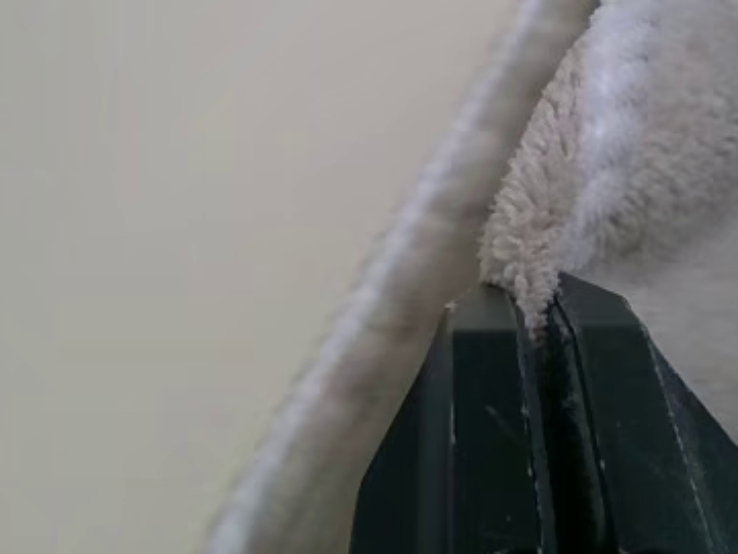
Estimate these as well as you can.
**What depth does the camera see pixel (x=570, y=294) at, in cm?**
Looks like 8.3 cm.

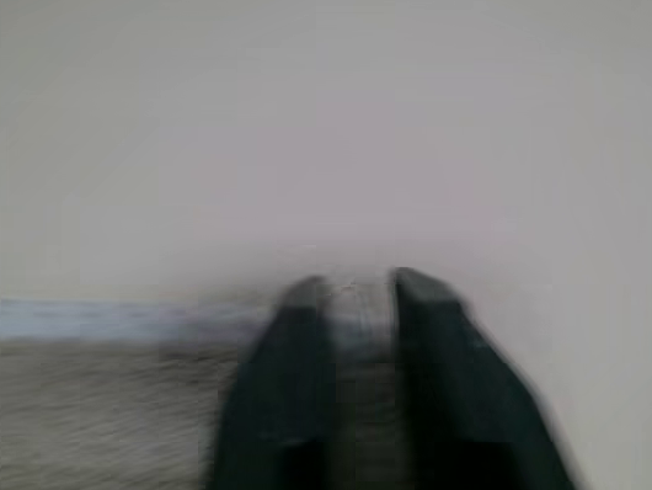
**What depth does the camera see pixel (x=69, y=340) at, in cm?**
Looks like 9.5 cm.

